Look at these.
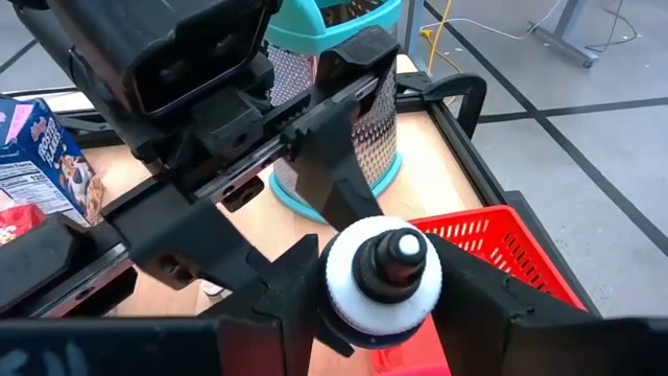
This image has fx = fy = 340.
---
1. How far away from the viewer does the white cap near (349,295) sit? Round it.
The white cap near (349,295) sits about 8cm away.
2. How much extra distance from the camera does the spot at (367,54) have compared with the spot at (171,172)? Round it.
It's 3cm farther away.
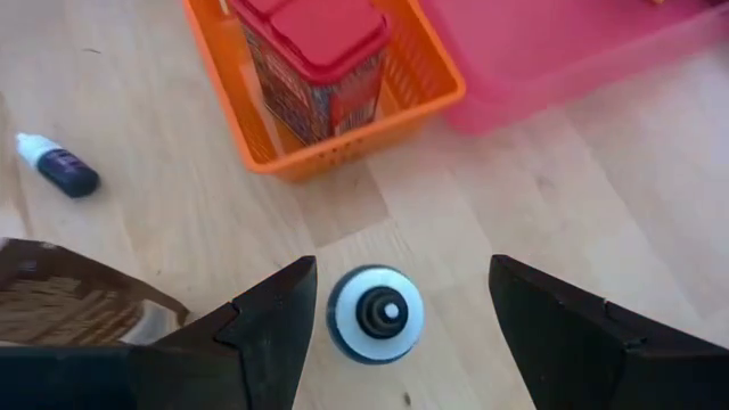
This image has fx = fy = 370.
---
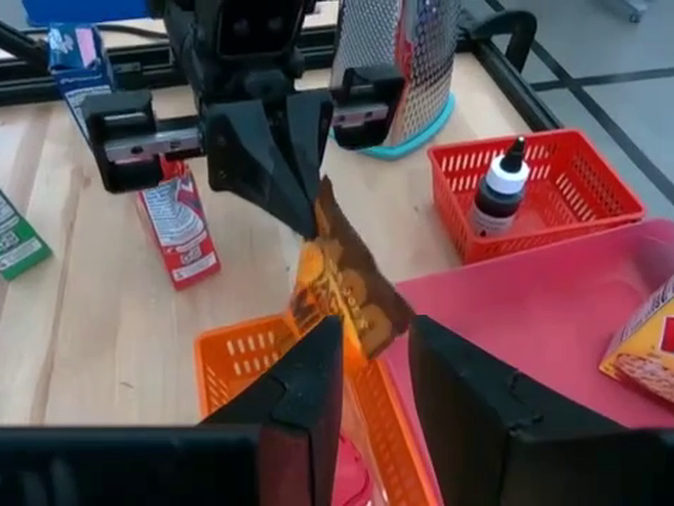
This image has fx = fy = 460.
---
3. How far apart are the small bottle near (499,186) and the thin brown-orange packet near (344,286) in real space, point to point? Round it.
My estimate is 19cm.
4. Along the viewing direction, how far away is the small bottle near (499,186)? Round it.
33cm, roughly.
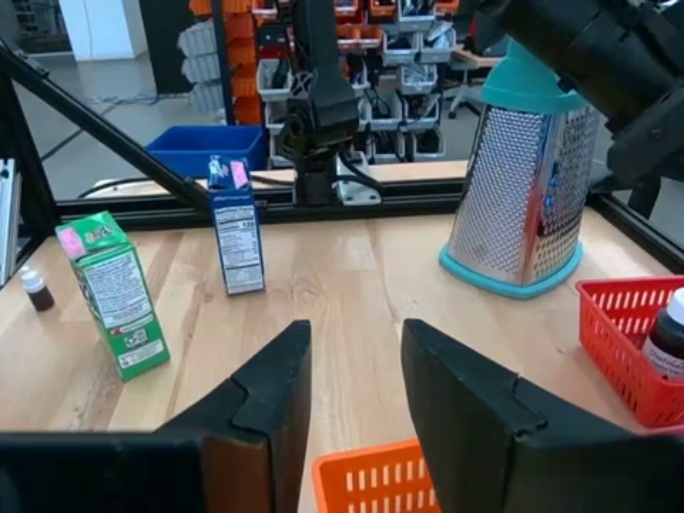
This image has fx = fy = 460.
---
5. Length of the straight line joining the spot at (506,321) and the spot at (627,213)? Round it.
Straight line: 26cm.
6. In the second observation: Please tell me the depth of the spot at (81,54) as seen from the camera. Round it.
24cm.
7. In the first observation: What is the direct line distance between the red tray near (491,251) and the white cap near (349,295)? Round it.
The distance is about 27cm.
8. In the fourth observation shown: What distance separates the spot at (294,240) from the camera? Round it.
56cm or so.
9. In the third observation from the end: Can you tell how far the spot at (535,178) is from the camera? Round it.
It's about 23cm away.
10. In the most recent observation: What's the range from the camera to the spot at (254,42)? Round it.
About 239cm.
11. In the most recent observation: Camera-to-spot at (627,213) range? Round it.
Depth: 58cm.
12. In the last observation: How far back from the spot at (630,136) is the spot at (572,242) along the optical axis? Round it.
Estimated 24cm.
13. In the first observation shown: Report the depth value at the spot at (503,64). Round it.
Somewhere near 223cm.
